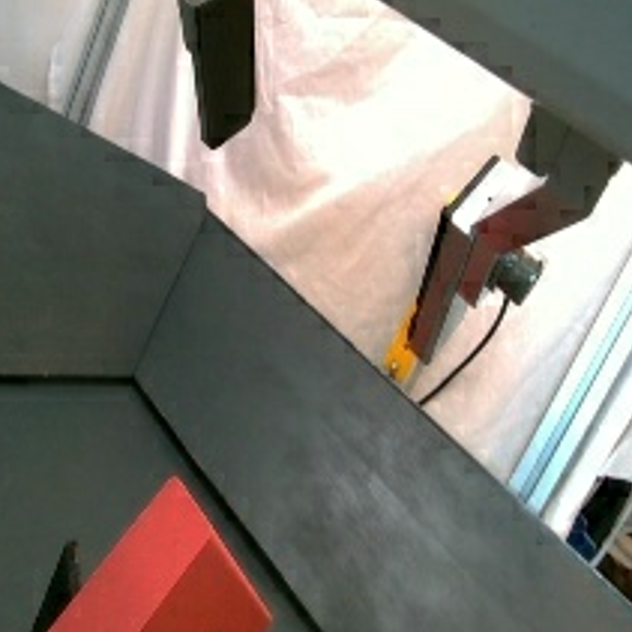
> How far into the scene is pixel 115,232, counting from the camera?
51.1 cm, roughly.
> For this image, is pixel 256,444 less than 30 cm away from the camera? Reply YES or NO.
NO
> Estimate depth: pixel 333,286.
I'd say 64.4 cm.
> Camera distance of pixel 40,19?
About 86.2 cm.
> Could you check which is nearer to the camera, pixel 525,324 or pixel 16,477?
That would be pixel 16,477.
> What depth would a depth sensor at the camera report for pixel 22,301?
That's 40.8 cm.
